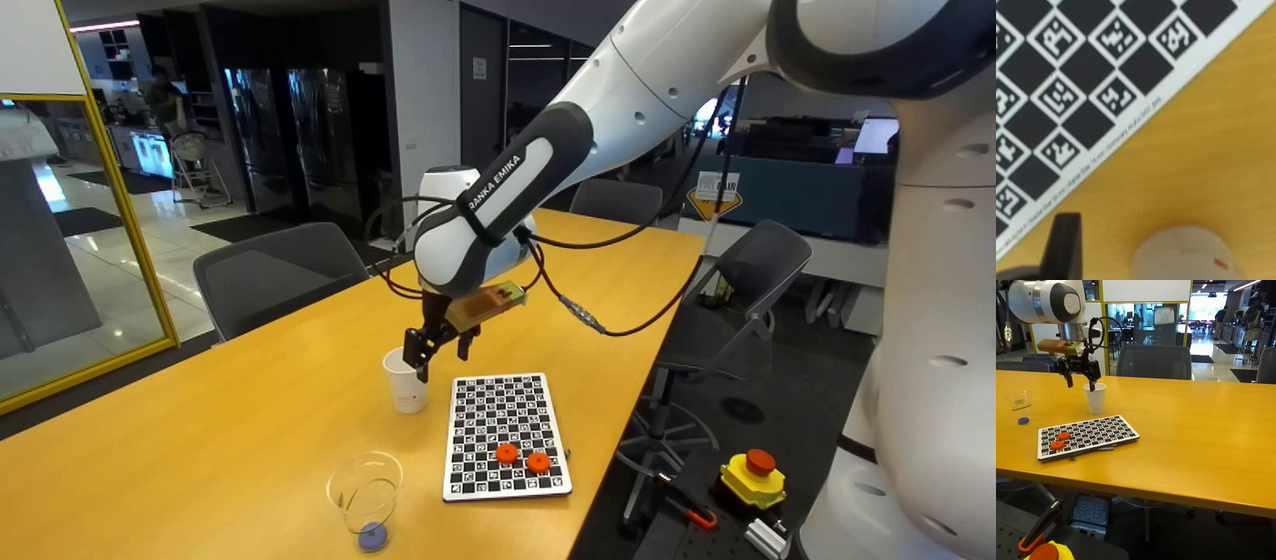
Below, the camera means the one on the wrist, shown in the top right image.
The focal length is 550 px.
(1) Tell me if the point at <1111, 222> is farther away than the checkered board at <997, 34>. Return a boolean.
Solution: true
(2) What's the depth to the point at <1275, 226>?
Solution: roughly 30.7 centimeters
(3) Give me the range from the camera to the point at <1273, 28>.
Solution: roughly 26.9 centimeters
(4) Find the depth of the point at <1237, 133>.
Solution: roughly 28.7 centimeters
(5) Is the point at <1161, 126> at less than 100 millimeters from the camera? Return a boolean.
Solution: false
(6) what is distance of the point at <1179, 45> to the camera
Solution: roughly 26.2 centimeters
